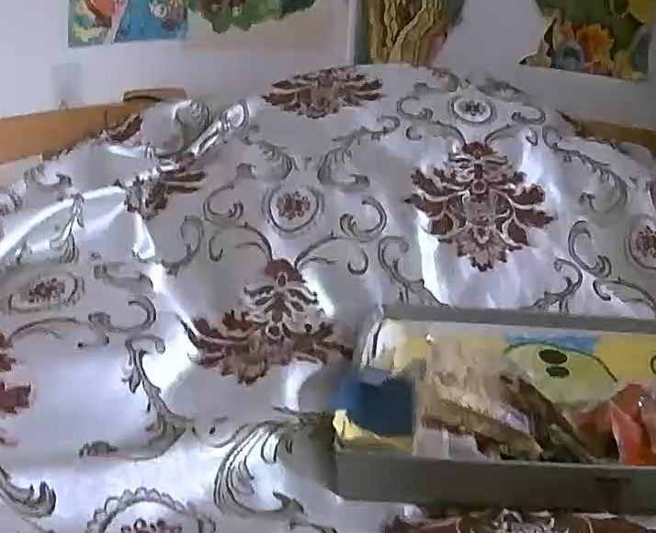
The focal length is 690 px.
Going by depth from the camera, is point (601, 185) the nearer one relative to the shallow grey tray at (593, 484)? Return JSON.
=> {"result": false}
Less than 950mm from the camera: is that where point (78, 211) is? Return JSON.
=> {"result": true}
If I'm looking through this camera, how far away is point (141, 58) in millimetres? Return JSON.
=> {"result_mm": 1230}
Depth reading at point (404, 416) in millimetres? Return JSON.
=> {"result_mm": 458}
How far is the shallow grey tray at (593, 484) from point (141, 58) in millimetres? Return JSON.
=> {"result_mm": 1128}
